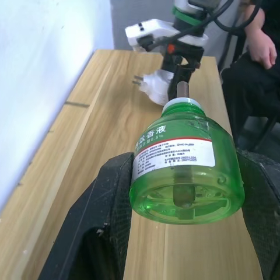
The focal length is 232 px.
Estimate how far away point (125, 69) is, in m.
0.497
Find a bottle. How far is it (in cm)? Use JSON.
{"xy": [183, 170], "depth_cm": 7.1}
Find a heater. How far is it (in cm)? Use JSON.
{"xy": [157, 87], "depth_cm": 36.7}
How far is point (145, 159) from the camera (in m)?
0.080
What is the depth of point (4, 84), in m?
0.263
